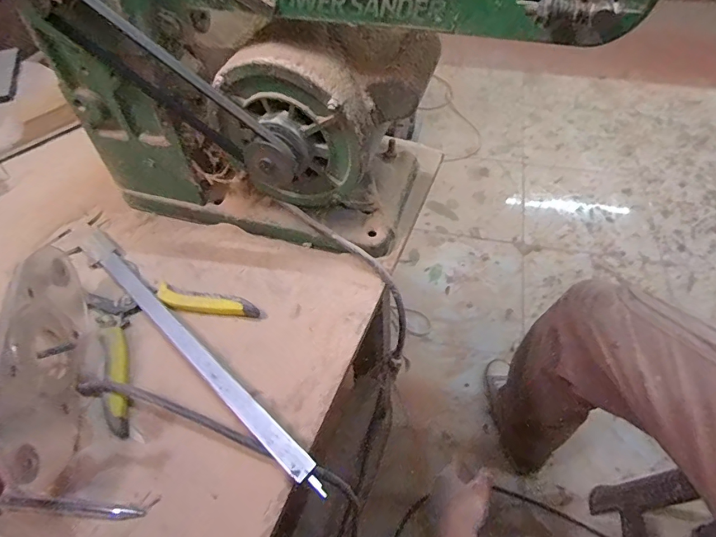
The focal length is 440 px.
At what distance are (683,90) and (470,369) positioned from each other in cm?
159.2

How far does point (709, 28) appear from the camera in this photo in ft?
6.936

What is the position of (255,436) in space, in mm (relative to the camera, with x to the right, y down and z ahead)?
(-74, 122, 321)

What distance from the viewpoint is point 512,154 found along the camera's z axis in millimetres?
1615

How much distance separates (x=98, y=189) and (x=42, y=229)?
0.071 metres

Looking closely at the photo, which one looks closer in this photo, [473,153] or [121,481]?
[121,481]

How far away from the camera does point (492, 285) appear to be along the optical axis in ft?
4.176

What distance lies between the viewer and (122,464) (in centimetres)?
32.7

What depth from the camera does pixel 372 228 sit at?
1.428ft

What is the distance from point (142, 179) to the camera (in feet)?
1.514

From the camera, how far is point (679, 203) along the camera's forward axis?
4.670ft

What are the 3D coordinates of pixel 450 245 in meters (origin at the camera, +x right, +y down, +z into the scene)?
(0.286, -0.072, 1.365)

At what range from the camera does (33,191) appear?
517 mm

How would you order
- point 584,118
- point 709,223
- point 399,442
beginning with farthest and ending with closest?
1. point 584,118
2. point 709,223
3. point 399,442

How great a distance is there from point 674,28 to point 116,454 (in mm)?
2873

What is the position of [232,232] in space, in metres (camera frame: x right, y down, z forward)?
(-0.132, -0.038, 0.464)

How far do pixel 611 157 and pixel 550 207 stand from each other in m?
0.381

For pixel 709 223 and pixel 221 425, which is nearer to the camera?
pixel 221 425

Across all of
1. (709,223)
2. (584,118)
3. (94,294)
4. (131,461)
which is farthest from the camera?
(584,118)

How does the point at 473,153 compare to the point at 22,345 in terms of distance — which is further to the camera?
the point at 473,153

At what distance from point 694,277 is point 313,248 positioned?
1.281m

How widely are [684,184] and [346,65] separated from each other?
158.9 cm

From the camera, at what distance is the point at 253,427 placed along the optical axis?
0.323 meters
